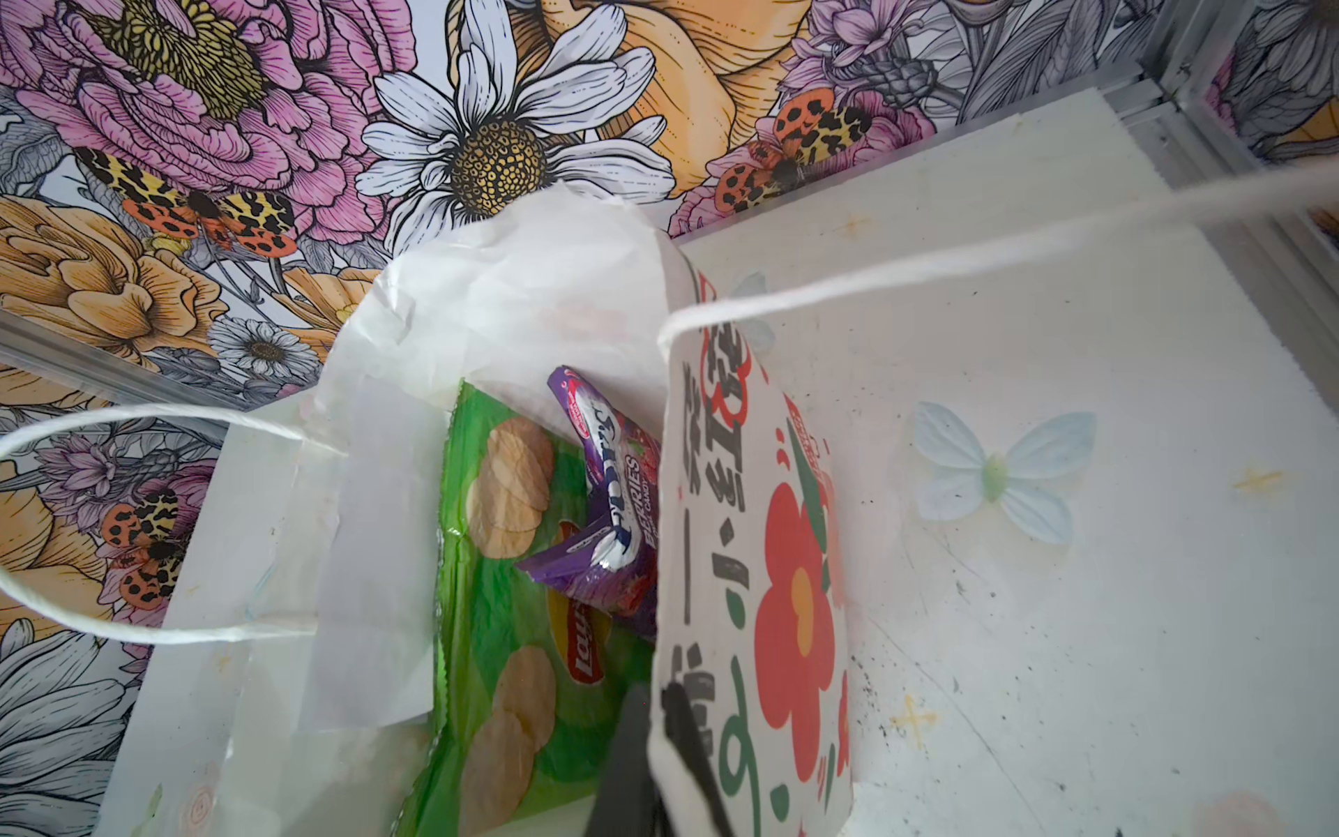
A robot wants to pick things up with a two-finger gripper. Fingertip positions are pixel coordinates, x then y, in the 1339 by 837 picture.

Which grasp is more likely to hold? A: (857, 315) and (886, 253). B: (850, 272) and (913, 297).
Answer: A

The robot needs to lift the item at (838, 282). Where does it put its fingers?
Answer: [[852, 261], [860, 310]]

